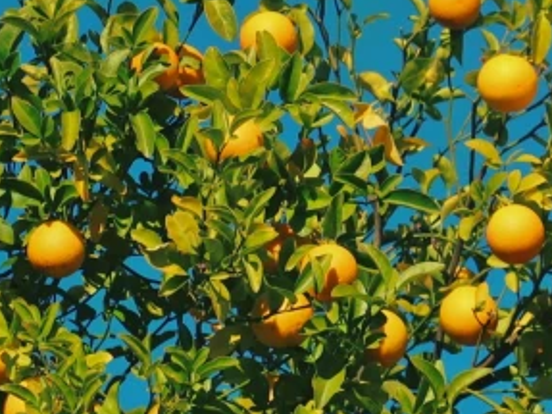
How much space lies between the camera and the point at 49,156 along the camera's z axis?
5.49m

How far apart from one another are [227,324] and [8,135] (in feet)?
2.65

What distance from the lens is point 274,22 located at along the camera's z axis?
5888 mm

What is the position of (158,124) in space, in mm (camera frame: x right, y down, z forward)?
(-324, -229, 5762)

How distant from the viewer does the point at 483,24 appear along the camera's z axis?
614 cm

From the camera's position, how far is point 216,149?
5.27 m

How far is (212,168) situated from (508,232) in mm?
816

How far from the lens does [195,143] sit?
547 centimetres

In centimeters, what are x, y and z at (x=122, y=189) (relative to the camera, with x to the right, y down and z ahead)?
(-41, -5, 553)

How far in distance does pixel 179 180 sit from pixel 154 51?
2.02 ft

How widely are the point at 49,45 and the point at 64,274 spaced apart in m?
0.67

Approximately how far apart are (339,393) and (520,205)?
764 millimetres

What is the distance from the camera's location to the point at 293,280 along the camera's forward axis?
5250 millimetres

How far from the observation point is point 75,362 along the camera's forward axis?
16.4 feet

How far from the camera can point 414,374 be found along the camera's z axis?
5.69 metres

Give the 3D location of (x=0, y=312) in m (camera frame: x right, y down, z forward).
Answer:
(-0.69, 0.26, 5.22)

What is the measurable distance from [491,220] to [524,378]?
0.43 metres

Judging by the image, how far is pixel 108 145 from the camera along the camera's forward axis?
18.4 feet
